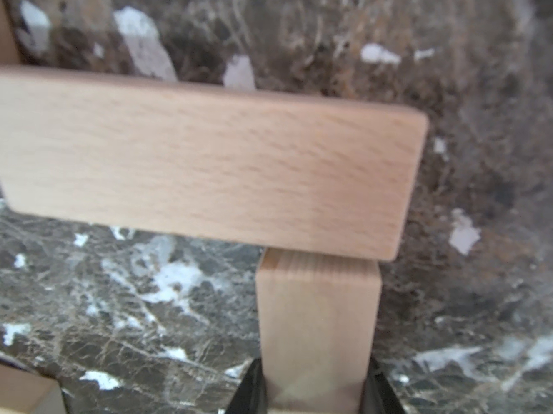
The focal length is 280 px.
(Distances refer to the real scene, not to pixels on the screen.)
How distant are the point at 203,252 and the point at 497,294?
0.086m

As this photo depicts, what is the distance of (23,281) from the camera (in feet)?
0.363

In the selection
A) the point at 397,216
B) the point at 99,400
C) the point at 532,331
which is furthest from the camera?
the point at 99,400

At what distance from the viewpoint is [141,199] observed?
0.064m

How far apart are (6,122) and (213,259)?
0.172ft

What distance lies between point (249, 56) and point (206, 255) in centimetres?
5.3

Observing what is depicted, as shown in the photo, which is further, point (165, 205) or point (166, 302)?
point (166, 302)

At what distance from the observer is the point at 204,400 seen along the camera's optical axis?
0.121 m

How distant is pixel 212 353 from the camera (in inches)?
4.20

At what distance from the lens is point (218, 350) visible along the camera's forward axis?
10.5 cm

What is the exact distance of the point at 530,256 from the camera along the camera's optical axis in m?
0.065

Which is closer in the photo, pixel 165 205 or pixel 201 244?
pixel 165 205

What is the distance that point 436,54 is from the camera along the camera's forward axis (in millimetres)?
53

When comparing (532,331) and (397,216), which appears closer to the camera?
(397,216)

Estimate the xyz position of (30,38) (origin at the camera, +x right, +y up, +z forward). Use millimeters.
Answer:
(-55, 35, 72)

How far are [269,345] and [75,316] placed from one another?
0.081m

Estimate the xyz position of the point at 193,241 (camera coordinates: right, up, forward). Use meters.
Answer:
(-0.024, -0.010, 0.086)

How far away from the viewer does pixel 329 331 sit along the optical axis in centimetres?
7.0

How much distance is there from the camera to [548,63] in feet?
0.162

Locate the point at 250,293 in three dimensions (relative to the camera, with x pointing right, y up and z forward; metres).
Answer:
(-0.008, -0.026, 0.090)

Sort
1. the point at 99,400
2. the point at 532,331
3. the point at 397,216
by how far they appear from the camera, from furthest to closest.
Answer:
1. the point at 99,400
2. the point at 532,331
3. the point at 397,216

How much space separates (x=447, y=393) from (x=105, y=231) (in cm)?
12.5

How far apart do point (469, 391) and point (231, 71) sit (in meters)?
0.119
